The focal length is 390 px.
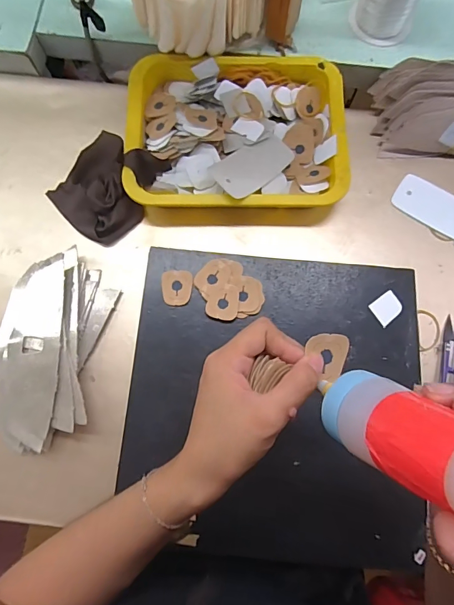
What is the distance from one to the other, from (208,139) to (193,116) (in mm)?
36

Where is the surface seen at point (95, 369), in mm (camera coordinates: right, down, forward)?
(-146, 74, 434)

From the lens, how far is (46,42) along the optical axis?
0.500 meters

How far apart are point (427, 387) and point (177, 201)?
337mm

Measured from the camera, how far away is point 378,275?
437 mm

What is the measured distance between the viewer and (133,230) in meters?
0.469

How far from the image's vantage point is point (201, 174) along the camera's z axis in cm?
45.3

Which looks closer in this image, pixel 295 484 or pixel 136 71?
pixel 295 484

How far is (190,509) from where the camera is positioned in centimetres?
25.3

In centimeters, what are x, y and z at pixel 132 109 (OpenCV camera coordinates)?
(-11.2, -22.9, 46.3)

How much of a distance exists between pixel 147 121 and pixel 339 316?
323mm

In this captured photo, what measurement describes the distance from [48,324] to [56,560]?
0.708ft

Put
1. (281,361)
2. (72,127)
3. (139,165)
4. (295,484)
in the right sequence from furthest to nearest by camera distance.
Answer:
(72,127) > (139,165) > (295,484) > (281,361)

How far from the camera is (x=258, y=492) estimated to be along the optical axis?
0.393 metres

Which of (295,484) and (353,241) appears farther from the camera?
(353,241)

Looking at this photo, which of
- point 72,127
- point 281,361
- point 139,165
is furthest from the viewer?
point 72,127

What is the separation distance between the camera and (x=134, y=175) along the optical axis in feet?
1.447

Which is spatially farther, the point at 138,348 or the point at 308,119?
the point at 308,119

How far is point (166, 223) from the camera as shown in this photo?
47.3cm

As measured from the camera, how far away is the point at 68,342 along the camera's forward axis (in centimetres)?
41.2

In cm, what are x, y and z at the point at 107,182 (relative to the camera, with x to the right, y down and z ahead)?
(-14.1, -14.1, 46.0)

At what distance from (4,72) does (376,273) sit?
1.726ft

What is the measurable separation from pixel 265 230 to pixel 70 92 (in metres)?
0.318
